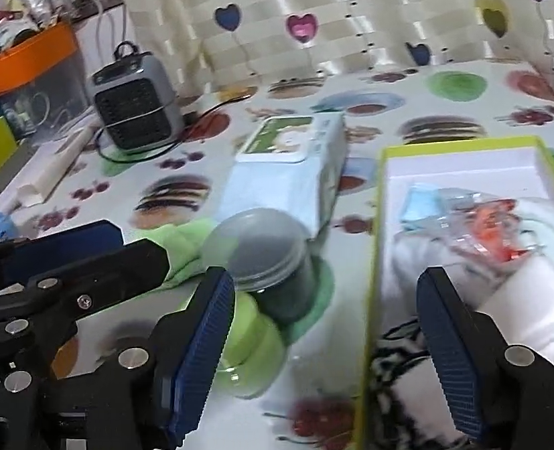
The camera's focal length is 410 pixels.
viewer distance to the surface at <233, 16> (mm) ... 608
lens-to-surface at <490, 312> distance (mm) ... 177
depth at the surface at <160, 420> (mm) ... 71
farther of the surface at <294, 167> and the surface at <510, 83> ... surface at <510, 83>
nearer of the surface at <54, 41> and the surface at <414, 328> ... surface at <414, 328>
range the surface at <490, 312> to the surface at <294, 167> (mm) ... 195
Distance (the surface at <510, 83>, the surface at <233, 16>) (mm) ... 441
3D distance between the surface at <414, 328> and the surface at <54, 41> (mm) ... 842
